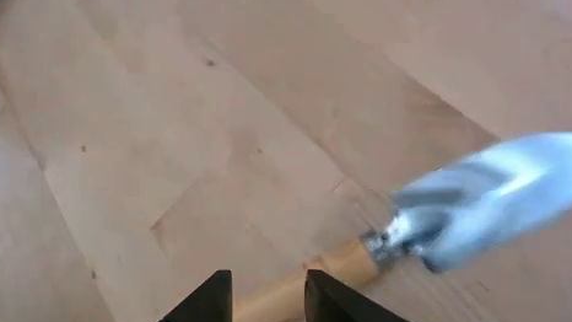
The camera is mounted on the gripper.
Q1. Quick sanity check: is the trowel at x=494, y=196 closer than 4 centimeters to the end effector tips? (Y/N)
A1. N.

